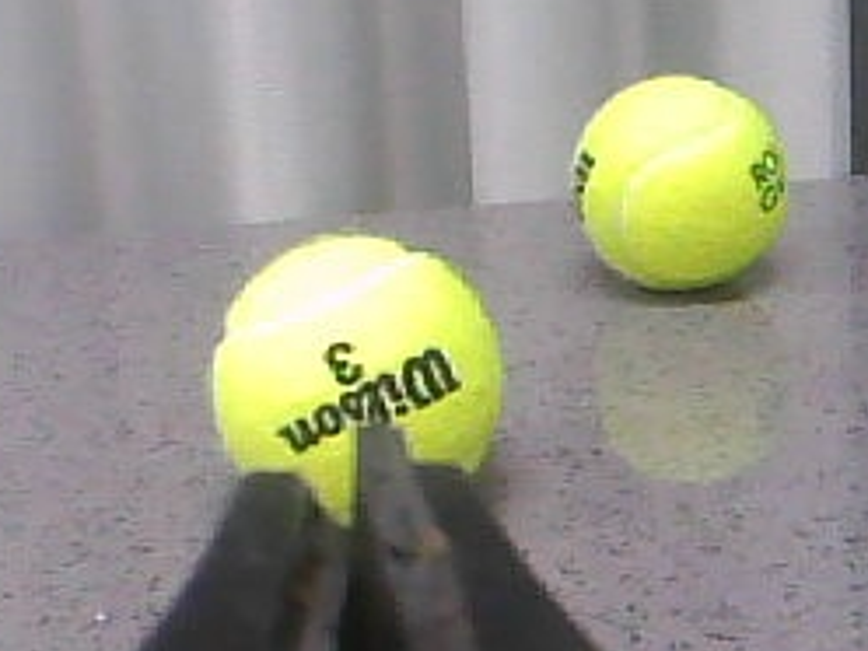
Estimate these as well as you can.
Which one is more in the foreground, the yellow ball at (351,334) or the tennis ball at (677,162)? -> the yellow ball
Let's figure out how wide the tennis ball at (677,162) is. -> 6.4 centimetres
